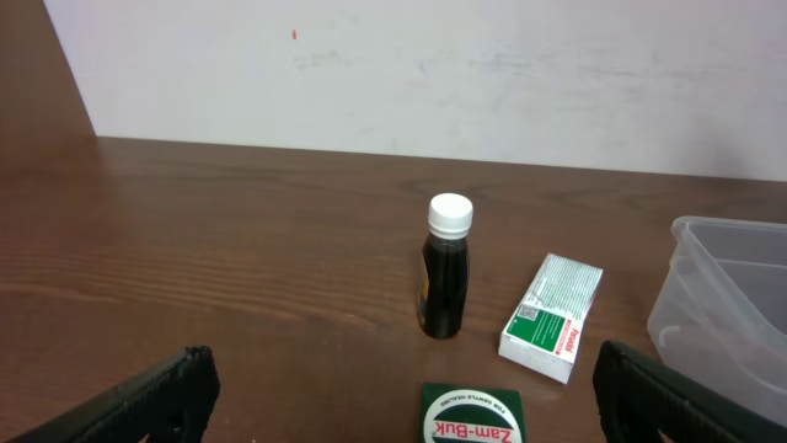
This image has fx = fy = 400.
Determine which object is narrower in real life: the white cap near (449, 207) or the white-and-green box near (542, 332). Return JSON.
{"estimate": "white cap"}
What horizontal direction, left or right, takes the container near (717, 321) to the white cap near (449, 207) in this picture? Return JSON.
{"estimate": "left"}
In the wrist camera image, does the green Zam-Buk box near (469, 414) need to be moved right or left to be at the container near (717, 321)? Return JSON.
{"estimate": "right"}
